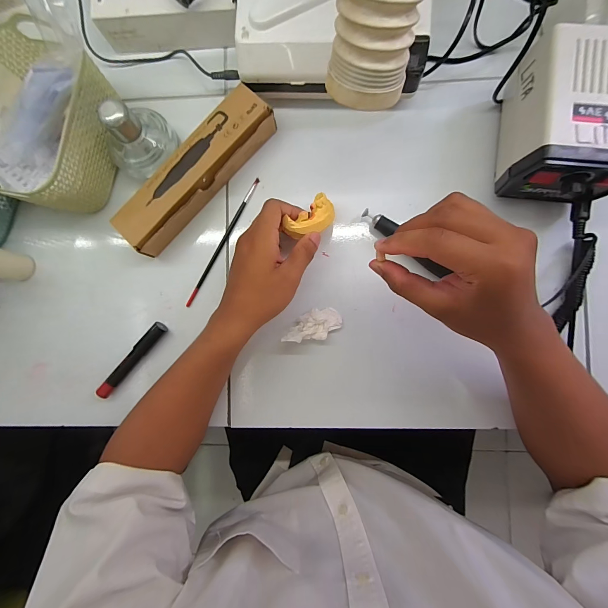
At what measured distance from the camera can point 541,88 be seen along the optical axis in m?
0.27

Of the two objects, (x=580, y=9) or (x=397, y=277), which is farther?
(x=580, y=9)

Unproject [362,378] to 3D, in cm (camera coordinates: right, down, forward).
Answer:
(7.0, 8.9, 35.7)

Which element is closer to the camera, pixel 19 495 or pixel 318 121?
pixel 318 121

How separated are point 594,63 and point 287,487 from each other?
0.57 m

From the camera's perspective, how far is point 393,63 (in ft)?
0.71

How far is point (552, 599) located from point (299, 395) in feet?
0.84

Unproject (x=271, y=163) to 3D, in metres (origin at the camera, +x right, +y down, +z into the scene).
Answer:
(-0.040, -0.170, 0.362)

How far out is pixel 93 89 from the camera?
0.31m

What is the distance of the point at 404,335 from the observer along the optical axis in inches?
13.70

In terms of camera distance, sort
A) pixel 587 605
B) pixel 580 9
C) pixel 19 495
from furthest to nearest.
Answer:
pixel 19 495 > pixel 580 9 > pixel 587 605

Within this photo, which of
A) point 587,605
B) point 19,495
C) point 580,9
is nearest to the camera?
point 587,605

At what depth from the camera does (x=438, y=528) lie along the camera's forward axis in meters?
0.29

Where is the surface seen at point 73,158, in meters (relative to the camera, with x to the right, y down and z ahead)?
(-0.234, -0.147, 0.302)

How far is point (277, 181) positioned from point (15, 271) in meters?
0.32

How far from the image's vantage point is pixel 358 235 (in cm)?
34.9

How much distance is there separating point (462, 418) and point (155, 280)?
39.7 cm

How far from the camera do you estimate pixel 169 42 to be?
0.36 meters

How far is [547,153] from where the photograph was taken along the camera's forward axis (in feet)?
0.84

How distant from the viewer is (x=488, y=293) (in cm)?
19.0

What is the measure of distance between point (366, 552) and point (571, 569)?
171 millimetres

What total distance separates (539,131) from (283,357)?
328 millimetres

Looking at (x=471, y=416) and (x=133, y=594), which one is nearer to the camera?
(x=133, y=594)
